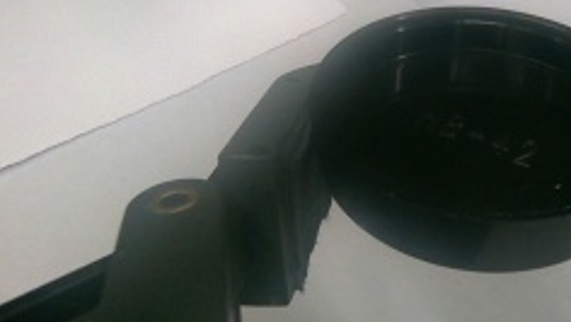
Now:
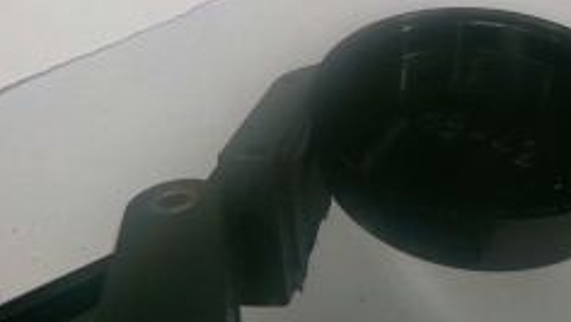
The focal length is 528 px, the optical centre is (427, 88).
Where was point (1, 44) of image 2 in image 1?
[27, 115]
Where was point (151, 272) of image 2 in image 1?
on the gripper
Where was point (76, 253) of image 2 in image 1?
hidden
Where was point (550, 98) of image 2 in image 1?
moved
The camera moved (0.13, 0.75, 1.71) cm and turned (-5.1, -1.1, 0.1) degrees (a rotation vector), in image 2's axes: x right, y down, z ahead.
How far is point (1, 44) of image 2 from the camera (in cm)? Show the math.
Same point in image 1: (27, 115)
Lens distortion: small
Without the rotation = (27, 115) rotated by (5.1, 1.1, -0.1) degrees = (43, 69)
Shift in x = 43 - 1 = 42 px
Pixels from centre = 43 - 427 = -384 px
Depth = (focal length * move right - pixels from centre * move ahead) / shift = (528 * 0.13 - (-384) * 1.71) / 42 = (68.64 - (-656.64)) / 42 = 725.28 / 42 = 17.3 cm
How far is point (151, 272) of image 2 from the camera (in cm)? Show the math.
Same point in image 1: it moves with the camera, so can't triangulate
Depth by eye: about 5.8 cm
